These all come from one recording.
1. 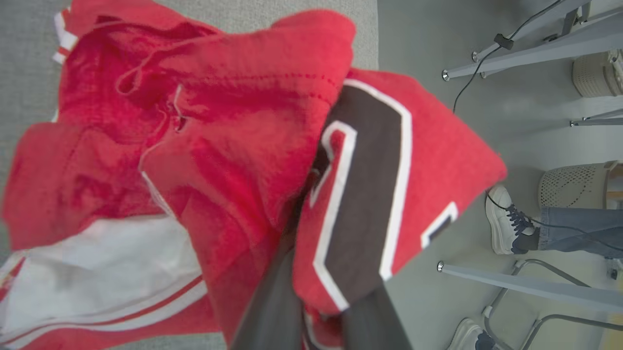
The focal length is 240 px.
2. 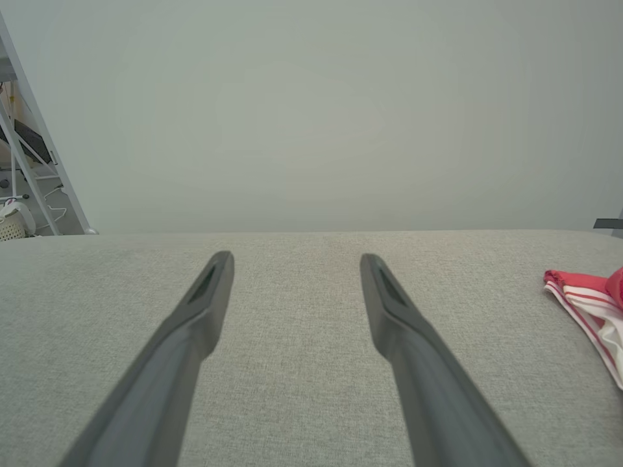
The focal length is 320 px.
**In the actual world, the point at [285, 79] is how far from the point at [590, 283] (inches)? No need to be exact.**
18 inches

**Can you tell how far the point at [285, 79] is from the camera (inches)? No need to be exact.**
20 inches

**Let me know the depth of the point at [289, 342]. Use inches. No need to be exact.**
10 inches

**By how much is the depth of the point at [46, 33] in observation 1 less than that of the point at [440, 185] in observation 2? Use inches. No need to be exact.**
17 inches

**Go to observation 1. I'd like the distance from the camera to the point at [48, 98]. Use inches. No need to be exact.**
5 inches

